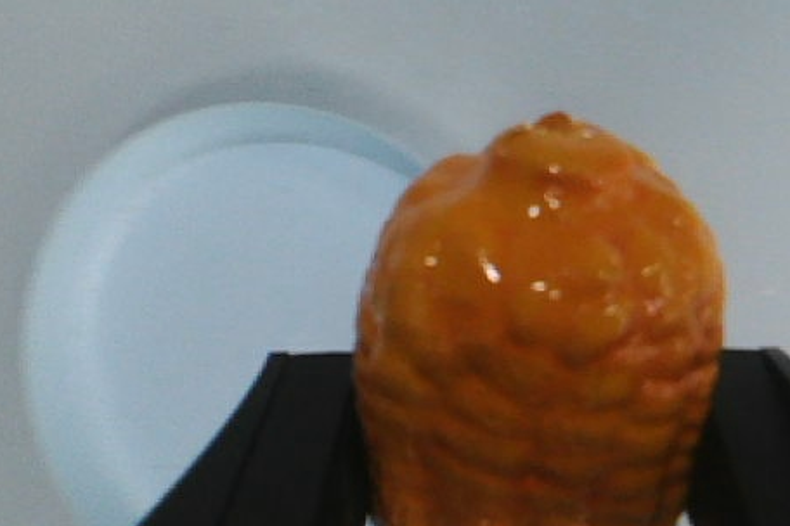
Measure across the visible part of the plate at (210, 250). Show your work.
True size ~ 16.0 cm
Edges: (32, 414), (374, 133)
Apparent size = sqrt((374 - 32)**2 + (414 - 133)**2) = 443 px
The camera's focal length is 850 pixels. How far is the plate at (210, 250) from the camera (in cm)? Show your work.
Distance = focal length * true size / apparent size = 850 * 16.0 / 443 = 30.7 cm
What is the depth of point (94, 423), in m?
0.312
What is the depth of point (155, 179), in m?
0.302
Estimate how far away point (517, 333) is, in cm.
8.9
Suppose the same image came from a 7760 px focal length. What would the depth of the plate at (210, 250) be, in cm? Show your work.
Distance = focal length * true size / apparent size = 7760 * 16.0 / 443 = 280.3 cm
